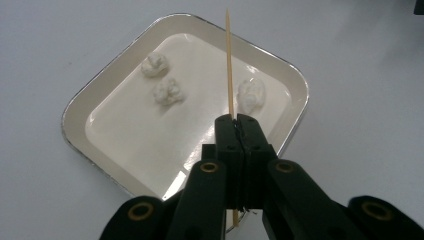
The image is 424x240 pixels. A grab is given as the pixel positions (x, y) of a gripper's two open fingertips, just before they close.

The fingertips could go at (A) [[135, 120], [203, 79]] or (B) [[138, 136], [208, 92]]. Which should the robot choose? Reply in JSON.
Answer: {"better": "A", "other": "slips"}

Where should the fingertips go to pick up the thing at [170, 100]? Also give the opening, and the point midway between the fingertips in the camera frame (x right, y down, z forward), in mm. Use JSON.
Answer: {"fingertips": [[153, 129], [184, 66]], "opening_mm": 64, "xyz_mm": [-34, -20, 180]}

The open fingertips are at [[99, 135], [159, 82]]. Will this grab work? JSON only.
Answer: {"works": false, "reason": "finger_hits_object"}

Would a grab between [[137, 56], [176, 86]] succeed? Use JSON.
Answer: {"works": false, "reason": "blocked"}

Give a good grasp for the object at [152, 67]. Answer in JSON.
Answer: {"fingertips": [[128, 92], [183, 49]]}

